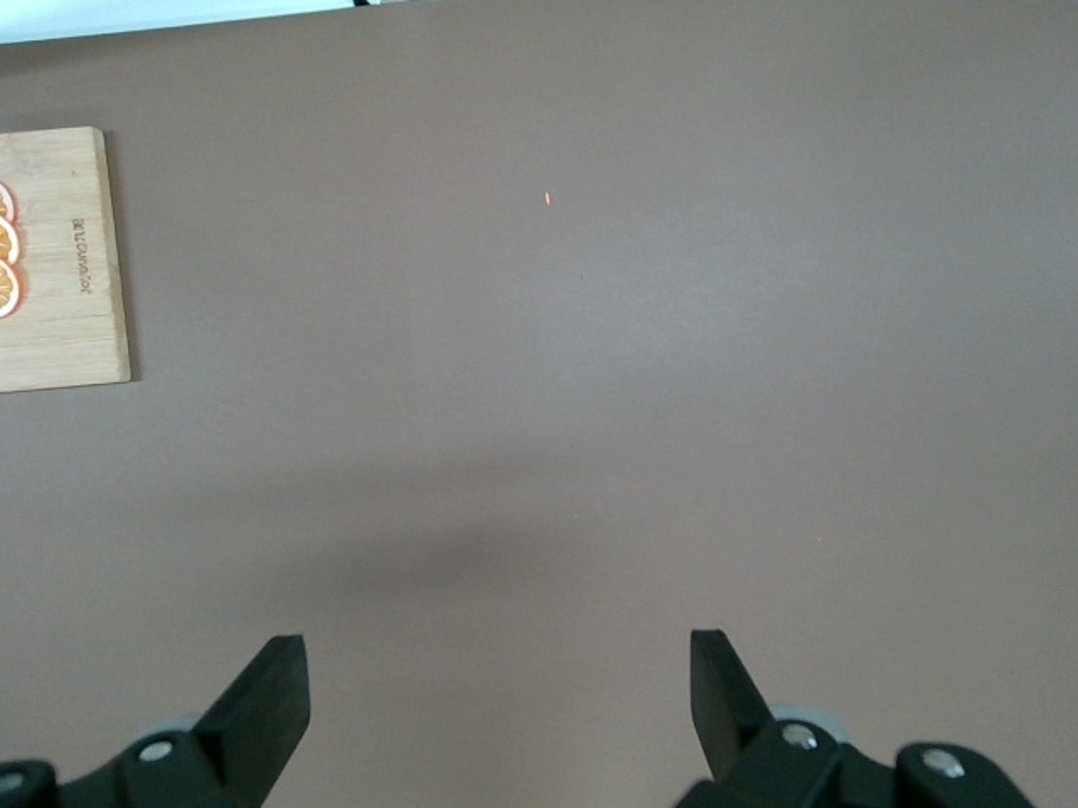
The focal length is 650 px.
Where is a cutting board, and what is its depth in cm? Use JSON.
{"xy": [61, 303], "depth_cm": 61.1}
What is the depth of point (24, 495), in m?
0.647
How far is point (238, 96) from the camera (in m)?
0.620
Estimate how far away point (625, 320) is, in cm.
62.3
